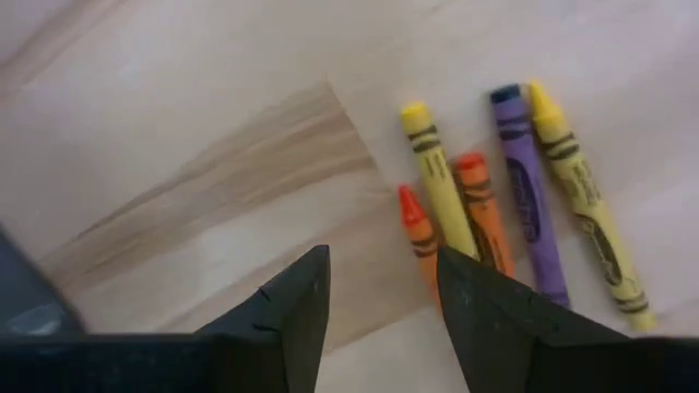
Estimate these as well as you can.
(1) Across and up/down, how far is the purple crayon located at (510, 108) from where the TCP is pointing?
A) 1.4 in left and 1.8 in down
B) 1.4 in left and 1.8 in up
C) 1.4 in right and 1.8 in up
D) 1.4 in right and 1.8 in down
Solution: C)
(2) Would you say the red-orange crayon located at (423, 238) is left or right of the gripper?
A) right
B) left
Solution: A)
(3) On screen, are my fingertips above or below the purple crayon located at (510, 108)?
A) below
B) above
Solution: A)
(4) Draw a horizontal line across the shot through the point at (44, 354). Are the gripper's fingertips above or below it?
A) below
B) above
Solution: B)
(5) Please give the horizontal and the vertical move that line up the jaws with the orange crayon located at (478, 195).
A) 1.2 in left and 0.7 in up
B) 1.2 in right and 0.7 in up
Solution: B)
